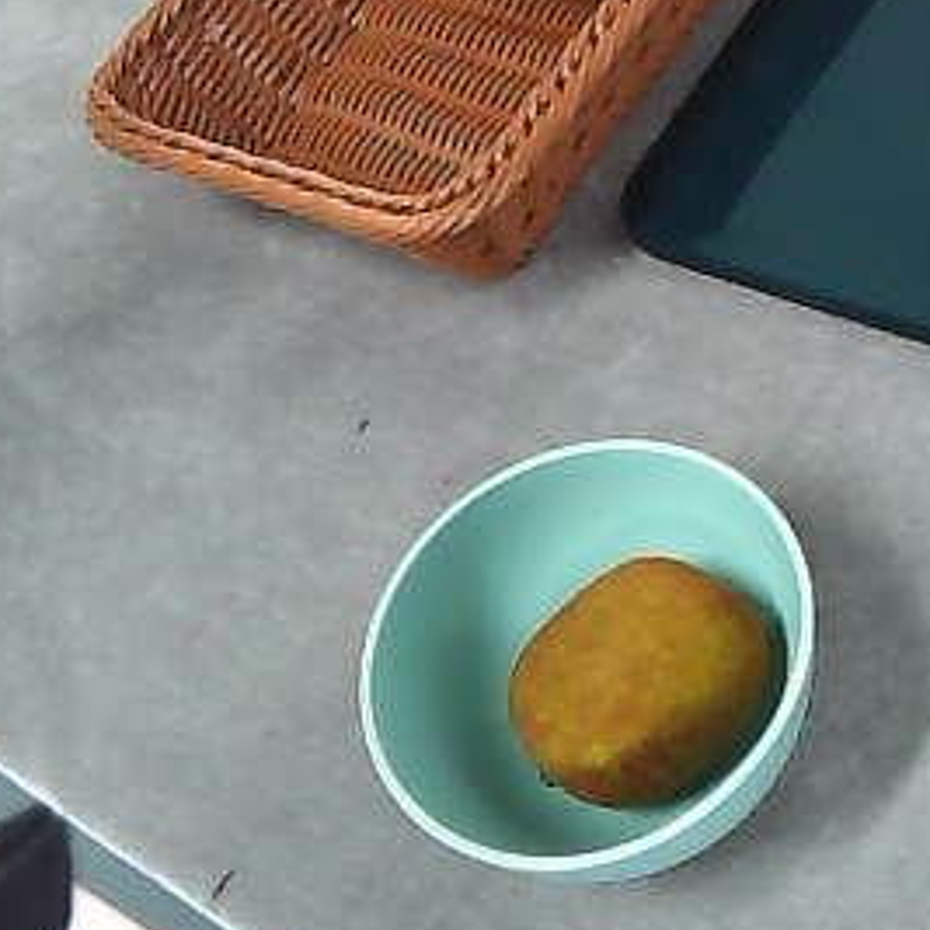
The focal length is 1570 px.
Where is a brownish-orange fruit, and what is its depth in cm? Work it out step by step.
Position in the image: (642, 677)
Edge pixels: (545, 773), (748, 593)
Size in the image = √((748 - 545)² + (773 - 593)²) = 271 px
Physical size ≈ 7.0 cm
Distance = focal length × physical size / size in the image = 1570 × 7.0 / 271 = 40.6 cm
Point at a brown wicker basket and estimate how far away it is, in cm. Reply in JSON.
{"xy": [412, 29], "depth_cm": 61.7}
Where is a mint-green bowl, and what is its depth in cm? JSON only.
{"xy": [440, 642], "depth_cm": 42.8}
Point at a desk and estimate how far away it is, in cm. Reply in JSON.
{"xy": [203, 409], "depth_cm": 55.3}
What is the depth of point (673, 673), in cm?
39.5
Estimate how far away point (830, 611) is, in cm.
44.2
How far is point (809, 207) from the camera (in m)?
0.52
